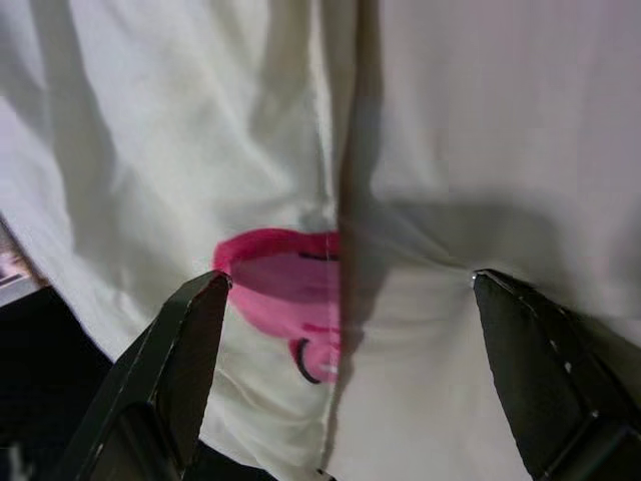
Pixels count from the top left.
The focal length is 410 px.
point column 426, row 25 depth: 7.1 cm.
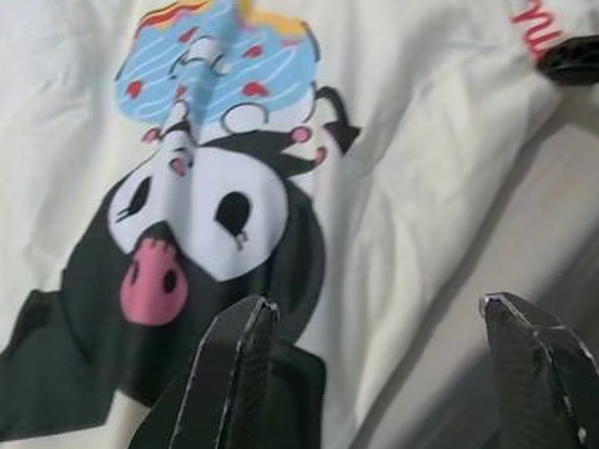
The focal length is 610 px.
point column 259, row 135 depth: 34.7 cm.
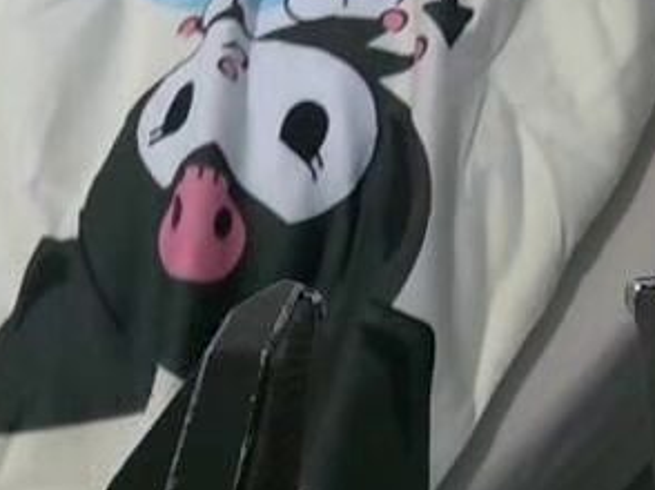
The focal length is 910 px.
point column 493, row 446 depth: 33.8 cm.
